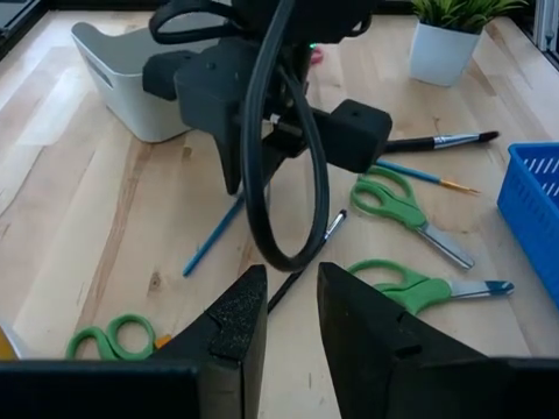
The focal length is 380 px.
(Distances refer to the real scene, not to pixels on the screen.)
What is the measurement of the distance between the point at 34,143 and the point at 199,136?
0.17 meters

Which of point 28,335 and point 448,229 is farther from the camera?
point 448,229

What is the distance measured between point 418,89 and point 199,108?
33.4cm

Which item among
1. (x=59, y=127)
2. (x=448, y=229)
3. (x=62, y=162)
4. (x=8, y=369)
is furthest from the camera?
(x=59, y=127)

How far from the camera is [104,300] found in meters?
0.26

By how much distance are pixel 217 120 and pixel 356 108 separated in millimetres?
108

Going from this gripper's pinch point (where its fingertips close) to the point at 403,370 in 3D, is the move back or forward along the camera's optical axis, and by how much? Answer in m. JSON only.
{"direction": "back", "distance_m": 0.052}

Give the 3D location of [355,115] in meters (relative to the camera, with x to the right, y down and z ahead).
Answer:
(0.051, -0.063, 0.259)

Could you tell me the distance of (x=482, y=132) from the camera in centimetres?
40.9

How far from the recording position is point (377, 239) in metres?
0.31

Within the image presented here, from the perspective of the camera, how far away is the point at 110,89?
353 mm

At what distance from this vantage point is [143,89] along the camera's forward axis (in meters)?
0.30

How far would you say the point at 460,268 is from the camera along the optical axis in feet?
0.97

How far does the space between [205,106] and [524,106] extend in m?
0.40

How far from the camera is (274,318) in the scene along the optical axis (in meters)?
0.26

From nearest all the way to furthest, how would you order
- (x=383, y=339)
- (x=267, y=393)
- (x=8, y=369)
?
1. (x=8, y=369)
2. (x=383, y=339)
3. (x=267, y=393)

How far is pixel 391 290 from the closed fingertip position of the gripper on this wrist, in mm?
187

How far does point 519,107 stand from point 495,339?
29.9 cm

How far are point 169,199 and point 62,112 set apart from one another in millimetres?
192

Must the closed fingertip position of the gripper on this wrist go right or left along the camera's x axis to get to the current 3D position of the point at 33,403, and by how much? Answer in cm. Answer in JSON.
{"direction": "left", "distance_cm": 2.8}

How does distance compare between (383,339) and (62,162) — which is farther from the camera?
(62,162)

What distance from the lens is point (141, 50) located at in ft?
1.41

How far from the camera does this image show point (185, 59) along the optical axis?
28.4 cm

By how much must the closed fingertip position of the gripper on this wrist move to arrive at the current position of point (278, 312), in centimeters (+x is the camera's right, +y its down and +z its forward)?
(-0.5, 5.2, 15.6)

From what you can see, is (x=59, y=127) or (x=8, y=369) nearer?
(x=8, y=369)

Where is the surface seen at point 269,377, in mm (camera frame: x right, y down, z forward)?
(-7, 106, 236)

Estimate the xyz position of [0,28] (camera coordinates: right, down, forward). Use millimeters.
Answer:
(-366, -238, 471)
